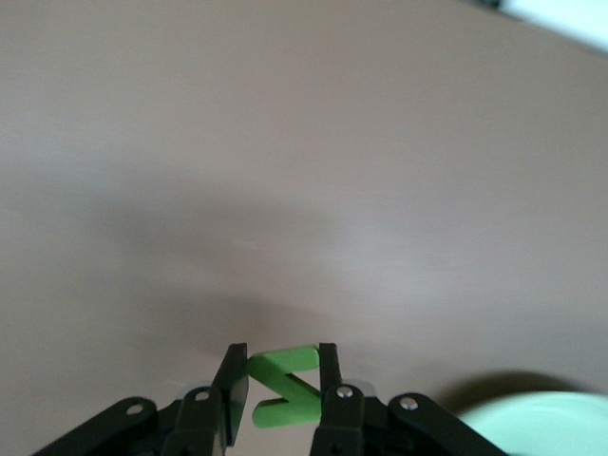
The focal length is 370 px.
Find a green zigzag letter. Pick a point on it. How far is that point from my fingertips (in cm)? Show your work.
Where the fingertips would meet: at (282, 363), depth ≈ 16.4 cm
Green zigzag letter: at (290, 388), depth ≈ 15.2 cm
Ahead = object depth - fingertip depth = 15.2 - 16.4 = -1.2 cm
Right of the fingertips ≈ 0.4 cm
Down from the fingertips ≈ 0.6 cm
Distance = sqrt(ahead^2 + right^2 + down^2) = sqrt((-1.2)^2 + 0.4^2 + 0.6^2) = 1.4 cm
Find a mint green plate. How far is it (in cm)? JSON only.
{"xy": [541, 428], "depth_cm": 21.2}
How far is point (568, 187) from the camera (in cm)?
22.9
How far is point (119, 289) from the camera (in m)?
0.217
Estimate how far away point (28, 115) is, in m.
0.220
